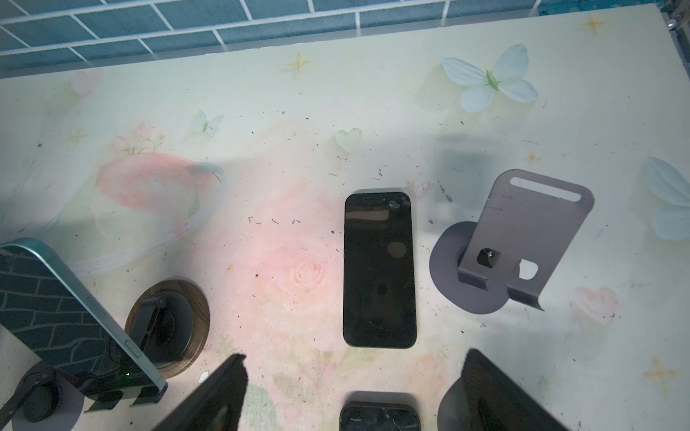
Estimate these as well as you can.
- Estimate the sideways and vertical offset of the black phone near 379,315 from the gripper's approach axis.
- 1.2 in to the right, 3.7 in down
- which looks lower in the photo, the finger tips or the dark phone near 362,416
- the dark phone near 362,416
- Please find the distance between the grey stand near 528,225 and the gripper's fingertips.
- approximately 6.1 in
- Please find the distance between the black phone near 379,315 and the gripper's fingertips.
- approximately 6.0 in
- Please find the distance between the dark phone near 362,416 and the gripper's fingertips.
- approximately 6.5 in
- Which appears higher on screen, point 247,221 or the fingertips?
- point 247,221
